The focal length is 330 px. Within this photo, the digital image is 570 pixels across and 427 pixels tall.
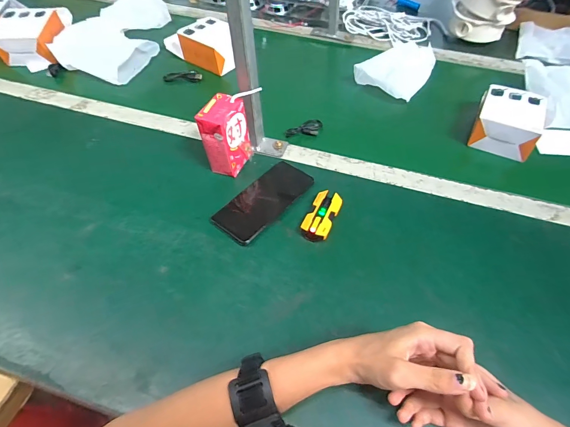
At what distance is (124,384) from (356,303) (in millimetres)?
266

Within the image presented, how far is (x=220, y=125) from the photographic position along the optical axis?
45.9 centimetres

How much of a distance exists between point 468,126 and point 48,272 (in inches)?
29.02

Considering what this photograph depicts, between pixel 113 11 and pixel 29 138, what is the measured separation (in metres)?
0.414

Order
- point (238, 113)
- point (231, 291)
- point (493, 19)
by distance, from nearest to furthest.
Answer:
point (231, 291)
point (238, 113)
point (493, 19)

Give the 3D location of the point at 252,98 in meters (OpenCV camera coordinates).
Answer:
(-0.047, -0.172, 0.500)

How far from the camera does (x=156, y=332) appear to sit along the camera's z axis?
1.320 feet

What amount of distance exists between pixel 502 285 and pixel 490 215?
109 mm

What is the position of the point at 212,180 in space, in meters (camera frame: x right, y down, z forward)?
(-0.115, -0.054, 0.553)

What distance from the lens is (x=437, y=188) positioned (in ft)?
1.644

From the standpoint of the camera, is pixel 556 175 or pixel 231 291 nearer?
pixel 231 291

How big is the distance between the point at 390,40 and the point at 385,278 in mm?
648

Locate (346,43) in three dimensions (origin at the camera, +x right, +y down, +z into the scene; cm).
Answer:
(15.9, -43.3, 82.0)

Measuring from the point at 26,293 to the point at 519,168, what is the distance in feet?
2.634

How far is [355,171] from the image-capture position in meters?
0.535

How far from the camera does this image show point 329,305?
40.3cm

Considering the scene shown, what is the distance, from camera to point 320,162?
553 millimetres

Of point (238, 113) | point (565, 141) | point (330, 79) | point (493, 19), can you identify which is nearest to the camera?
point (238, 113)

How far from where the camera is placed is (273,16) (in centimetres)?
90.5

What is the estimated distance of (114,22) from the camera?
0.830 metres

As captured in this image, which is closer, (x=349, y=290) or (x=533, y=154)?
(x=349, y=290)

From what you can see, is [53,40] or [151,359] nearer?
[151,359]

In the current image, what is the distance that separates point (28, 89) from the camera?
2.362ft
